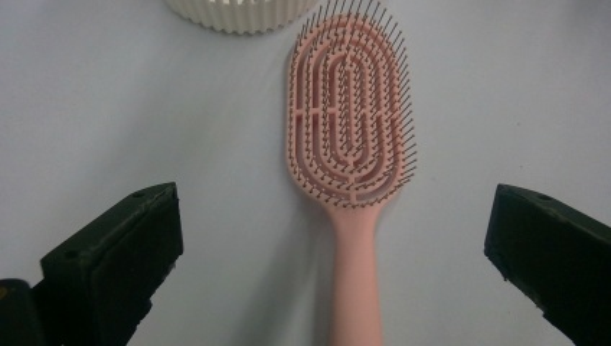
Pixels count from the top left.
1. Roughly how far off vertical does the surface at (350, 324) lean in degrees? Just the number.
78
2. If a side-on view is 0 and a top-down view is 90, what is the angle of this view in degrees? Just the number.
77
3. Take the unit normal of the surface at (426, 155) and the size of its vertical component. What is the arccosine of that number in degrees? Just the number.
0
